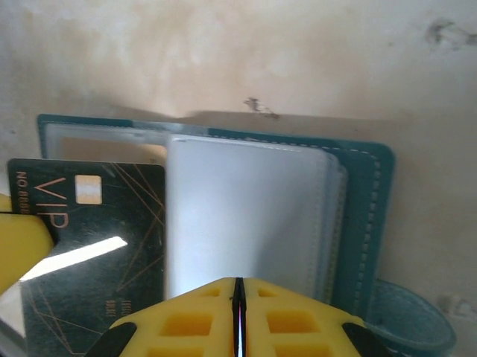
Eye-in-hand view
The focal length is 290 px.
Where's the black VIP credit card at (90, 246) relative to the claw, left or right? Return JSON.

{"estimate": "left"}

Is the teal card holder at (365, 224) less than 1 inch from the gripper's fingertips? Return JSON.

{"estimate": false}

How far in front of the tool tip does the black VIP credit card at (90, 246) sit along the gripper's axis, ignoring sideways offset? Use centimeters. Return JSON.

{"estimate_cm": 2.0}

